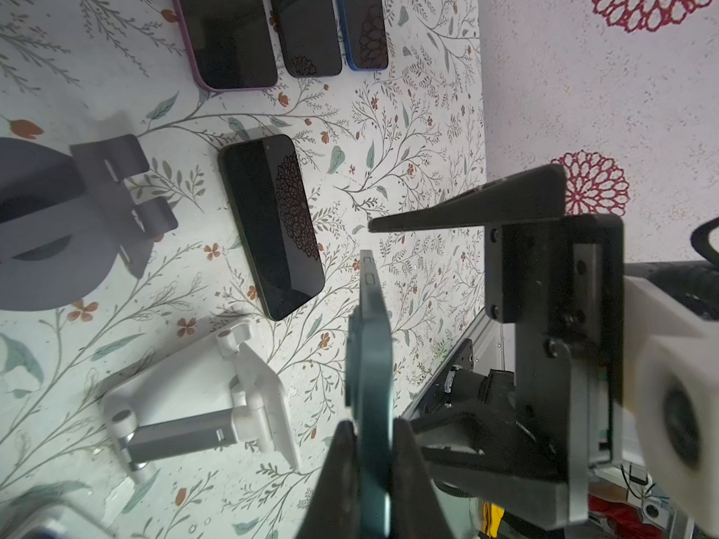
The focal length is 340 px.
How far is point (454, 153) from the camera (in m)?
0.584
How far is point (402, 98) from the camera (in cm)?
45.2
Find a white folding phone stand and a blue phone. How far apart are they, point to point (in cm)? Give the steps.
White folding phone stand: pixel (209, 398), depth ≈ 25.6 cm
Blue phone: pixel (363, 4), depth ≈ 36.8 cm
Gap across the image ≈ 37.4 cm
Depth gap = 36.8 - 25.6 = 11.2 cm
Distance = sqrt(gap across the image^2 + depth gap^2) = sqrt(37.4^2 + 11.2^2) = 39.0 cm
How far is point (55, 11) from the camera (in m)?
0.184
